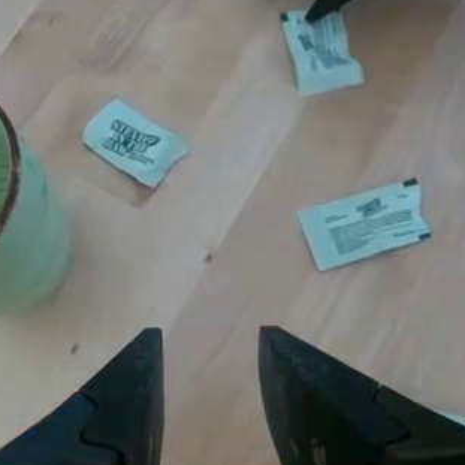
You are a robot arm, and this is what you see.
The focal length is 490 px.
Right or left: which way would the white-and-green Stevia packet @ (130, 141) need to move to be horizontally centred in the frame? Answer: Right.
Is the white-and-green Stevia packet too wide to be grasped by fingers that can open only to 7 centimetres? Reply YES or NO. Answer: NO.
